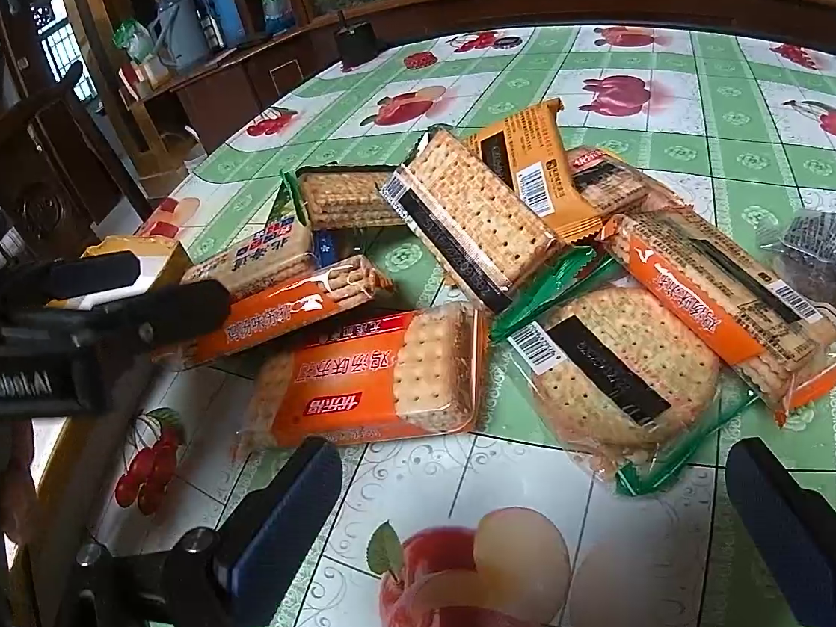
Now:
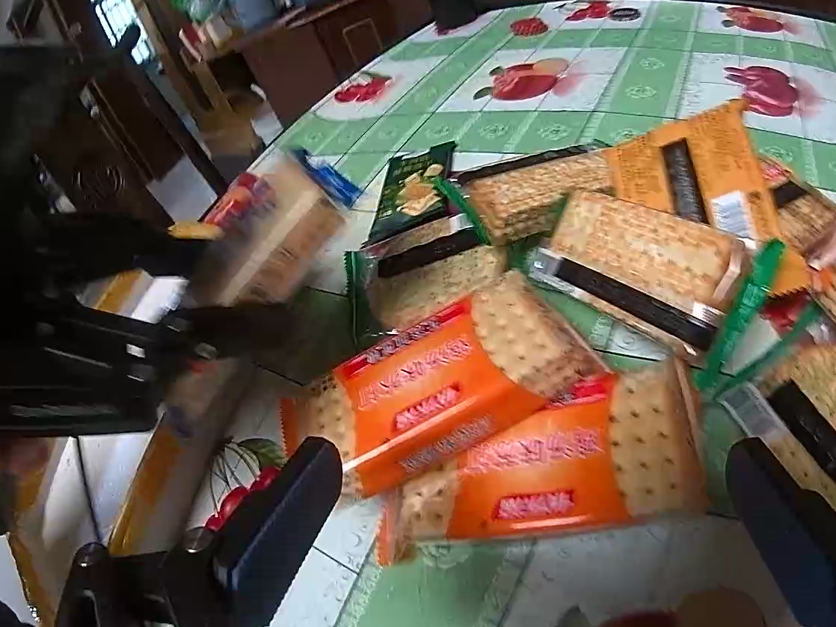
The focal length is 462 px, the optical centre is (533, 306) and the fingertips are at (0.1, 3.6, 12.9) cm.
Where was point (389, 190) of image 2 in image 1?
[277, 204]
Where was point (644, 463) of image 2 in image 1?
[418, 377]
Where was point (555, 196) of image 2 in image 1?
[371, 196]
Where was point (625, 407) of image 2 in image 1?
[415, 336]
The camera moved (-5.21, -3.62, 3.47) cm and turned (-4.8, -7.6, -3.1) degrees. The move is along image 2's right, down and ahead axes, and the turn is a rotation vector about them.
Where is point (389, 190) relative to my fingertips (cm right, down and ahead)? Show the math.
In image 1: (277, 204)
Lens distortion: too large to triangulate
Depth ≈ 28.3 cm
Right of the camera ≈ -9.4 cm
Down from the camera ≈ -7.6 cm
Offset = (right, down, depth) − fingertips = (-9.4, -7.6, 28.3) − (0.1, 3.6, 12.9) = (-9.5, -11.2, 15.4) cm
Between the fingers? no
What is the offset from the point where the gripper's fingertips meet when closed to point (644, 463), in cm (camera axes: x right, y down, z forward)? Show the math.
In image 1: (418, 377)
Lens distortion: small
Without the rotation = (418, 377) rotated by (4.8, 7.6, 3.1) degrees = (480, 332)
Shift in x = 480 − 644 = -164 px
Pixels from centre = 480 − 533 = -53 px
Depth = (focal length × move right − pixels from centre × move ahead) ÷ shift = (462 × (-5.21) − (-53) × 3.47) ÷ (-164) = (-2407.02 − (-183.91)) ÷ (-164) = -2223.11 ÷ (-164) = 13.6 cm
Right of the camera ≈ 3.5 cm
Down from the camera ≈ 4.9 cm
Offset = (right, down, depth) − fingertips = (3.5, 4.9, 13.6) − (0.1, 3.6, 12.9) = (3.4, 1.3, 0.7) cm
Between the fingers? maybe
